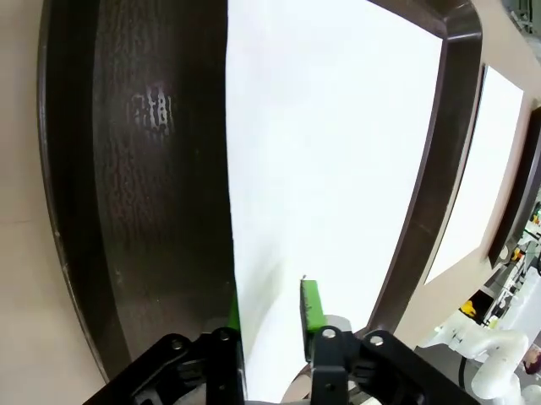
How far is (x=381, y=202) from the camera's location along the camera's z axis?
0.228m

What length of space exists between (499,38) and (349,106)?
29.3 cm

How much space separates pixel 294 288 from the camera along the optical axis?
210mm

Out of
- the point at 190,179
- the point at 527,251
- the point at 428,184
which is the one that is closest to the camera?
the point at 190,179

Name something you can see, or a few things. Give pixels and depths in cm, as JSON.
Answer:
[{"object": "tray floor", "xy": [144, 212], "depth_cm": 13.6}]

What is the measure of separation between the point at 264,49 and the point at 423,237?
0.749 feet

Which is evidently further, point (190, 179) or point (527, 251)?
point (527, 251)

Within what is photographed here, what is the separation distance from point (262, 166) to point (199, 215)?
0.133 feet

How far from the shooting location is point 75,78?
0.301 feet

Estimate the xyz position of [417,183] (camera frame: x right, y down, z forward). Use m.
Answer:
(0.130, -0.019, 0.250)

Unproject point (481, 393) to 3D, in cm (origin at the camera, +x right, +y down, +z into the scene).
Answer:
(66.2, 59.3, 65.5)

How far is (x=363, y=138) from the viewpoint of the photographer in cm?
18.6

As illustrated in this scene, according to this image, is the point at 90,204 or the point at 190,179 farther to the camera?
the point at 190,179

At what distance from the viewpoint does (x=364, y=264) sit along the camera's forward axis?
254 mm

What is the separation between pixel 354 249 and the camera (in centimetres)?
23.2

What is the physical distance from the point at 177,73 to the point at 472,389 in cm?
112.5

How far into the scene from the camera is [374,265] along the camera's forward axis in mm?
265

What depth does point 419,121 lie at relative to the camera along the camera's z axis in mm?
216
